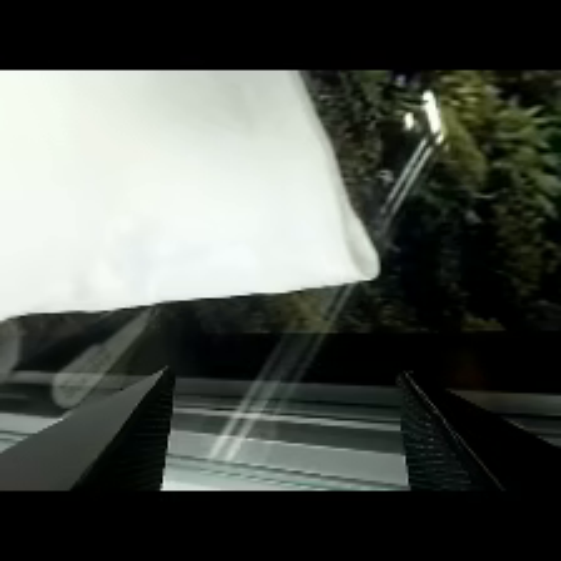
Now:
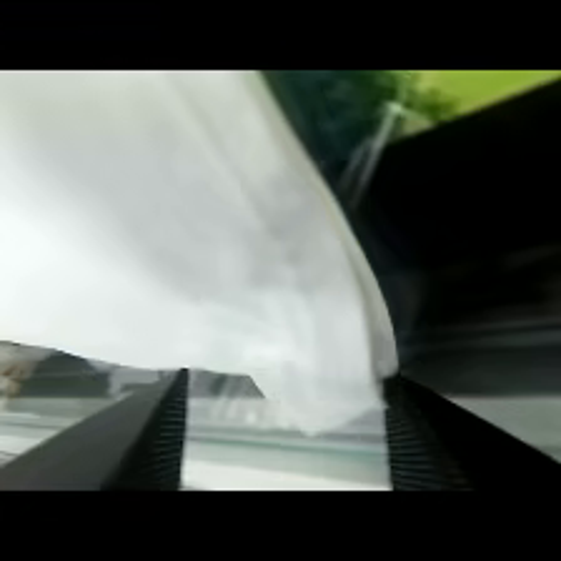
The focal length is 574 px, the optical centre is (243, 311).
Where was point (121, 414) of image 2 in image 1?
on the gripper
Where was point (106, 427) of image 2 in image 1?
on the gripper
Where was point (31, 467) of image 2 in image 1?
on the gripper
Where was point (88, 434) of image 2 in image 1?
on the gripper
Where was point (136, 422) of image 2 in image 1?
on the gripper
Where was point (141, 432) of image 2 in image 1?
on the gripper
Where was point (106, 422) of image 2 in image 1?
on the gripper
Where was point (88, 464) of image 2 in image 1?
on the gripper
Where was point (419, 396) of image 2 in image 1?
on the gripper
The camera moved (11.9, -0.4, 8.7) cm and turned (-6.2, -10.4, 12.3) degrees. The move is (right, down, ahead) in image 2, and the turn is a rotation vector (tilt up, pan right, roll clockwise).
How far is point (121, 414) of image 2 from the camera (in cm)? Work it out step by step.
Same point in image 1: it moves with the camera, so can't triangulate
Estimated depth ~ 13.9 cm
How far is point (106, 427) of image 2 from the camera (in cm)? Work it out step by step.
Same point in image 1: it moves with the camera, so can't triangulate
Estimated depth ~ 13.1 cm
